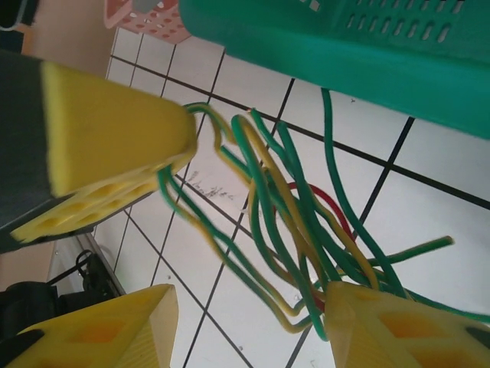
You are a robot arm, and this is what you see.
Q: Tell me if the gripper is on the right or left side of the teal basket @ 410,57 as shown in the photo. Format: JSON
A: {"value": "left"}
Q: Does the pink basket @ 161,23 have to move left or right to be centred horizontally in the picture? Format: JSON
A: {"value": "right"}
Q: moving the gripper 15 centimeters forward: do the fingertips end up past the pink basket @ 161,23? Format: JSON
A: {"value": false}
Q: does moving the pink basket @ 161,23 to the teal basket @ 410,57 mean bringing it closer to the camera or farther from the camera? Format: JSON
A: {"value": "closer"}
